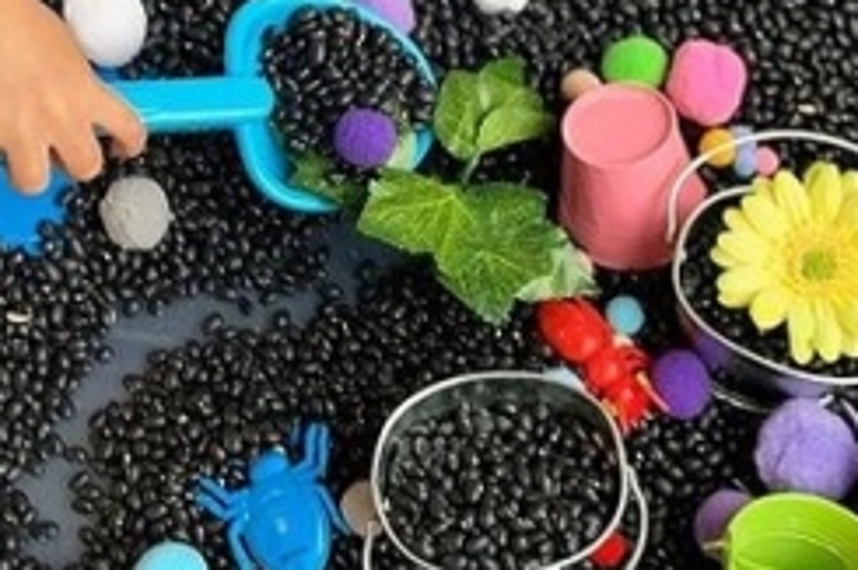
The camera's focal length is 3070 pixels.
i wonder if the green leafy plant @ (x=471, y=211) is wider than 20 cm no
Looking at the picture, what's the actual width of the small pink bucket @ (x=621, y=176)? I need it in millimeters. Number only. 73
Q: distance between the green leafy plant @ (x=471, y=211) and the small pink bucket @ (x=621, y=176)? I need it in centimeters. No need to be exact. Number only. 6
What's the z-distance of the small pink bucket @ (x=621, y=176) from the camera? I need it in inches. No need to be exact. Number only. 48
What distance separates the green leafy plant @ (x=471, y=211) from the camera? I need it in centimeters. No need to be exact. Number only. 122
